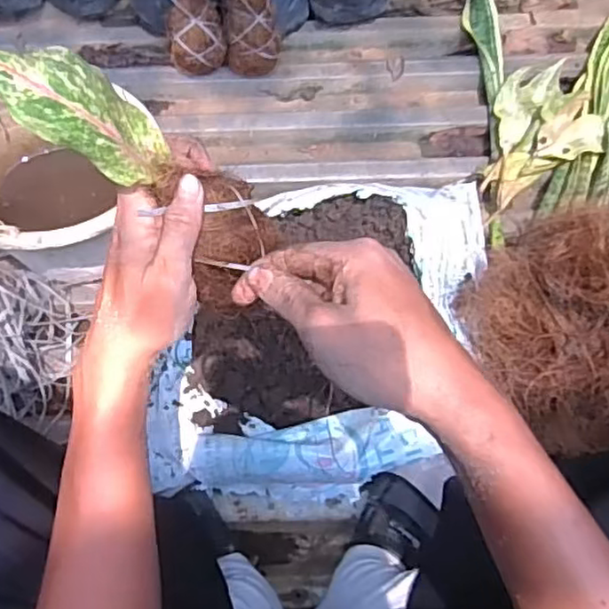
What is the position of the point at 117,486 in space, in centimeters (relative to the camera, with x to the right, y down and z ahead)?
(-11.0, 10.6, 38.1)

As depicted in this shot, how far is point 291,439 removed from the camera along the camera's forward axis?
0.665 m

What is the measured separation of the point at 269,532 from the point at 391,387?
1.508ft

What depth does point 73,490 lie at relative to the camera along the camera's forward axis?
0.383 metres

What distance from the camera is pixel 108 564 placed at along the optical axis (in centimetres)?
37.7

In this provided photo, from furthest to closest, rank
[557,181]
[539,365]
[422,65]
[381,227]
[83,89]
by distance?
1. [422,65]
2. [557,181]
3. [381,227]
4. [539,365]
5. [83,89]

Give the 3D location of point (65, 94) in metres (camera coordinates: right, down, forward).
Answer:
(-0.119, -0.105, 0.306)

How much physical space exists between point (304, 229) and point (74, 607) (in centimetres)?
47.0

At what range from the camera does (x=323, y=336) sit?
323mm

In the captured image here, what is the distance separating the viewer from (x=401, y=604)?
0.560 m

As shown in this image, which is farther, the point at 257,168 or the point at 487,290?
the point at 257,168

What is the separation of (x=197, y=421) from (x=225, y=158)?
0.376 m

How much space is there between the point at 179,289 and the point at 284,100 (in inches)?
23.89

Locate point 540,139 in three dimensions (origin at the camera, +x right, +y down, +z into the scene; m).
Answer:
(0.299, -0.212, 0.829)

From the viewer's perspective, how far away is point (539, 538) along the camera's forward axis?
1.052 feet

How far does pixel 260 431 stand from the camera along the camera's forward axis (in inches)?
27.02

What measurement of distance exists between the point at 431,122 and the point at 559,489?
653mm

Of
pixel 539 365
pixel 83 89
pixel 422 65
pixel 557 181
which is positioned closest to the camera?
pixel 83 89

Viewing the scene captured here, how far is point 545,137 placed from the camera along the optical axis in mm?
828

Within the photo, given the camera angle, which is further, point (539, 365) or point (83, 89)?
point (539, 365)

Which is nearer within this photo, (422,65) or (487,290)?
(487,290)

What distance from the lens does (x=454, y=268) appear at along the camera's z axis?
2.417 feet

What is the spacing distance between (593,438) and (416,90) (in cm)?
50.6
